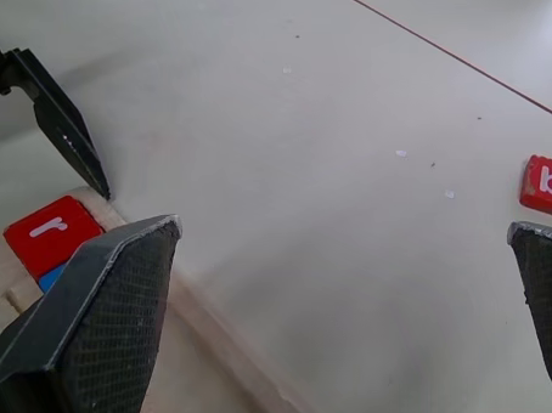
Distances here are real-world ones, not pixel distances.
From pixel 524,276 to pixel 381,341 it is 9.1 centimetres.
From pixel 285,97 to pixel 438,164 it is 9.4 centimetres.
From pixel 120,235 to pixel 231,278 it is 12.0 centimetres.
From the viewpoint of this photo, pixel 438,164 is 24.0 centimetres away.
